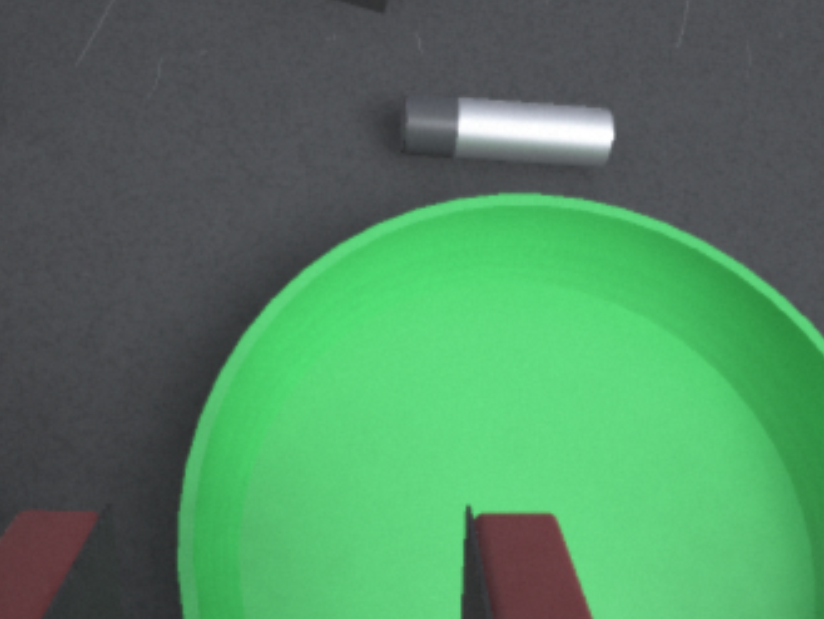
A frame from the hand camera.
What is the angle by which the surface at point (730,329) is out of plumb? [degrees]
21 degrees

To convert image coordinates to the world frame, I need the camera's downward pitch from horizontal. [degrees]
64 degrees

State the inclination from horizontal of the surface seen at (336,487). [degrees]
0 degrees

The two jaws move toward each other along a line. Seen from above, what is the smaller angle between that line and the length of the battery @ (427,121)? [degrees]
1 degree

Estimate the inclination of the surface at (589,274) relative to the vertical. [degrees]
29 degrees

